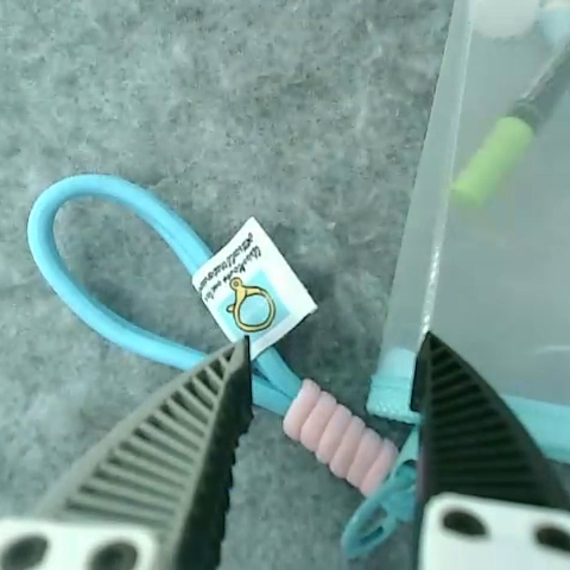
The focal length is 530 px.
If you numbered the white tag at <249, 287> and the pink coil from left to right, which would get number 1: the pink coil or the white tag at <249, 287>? the white tag
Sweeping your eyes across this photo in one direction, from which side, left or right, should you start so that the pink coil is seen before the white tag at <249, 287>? right
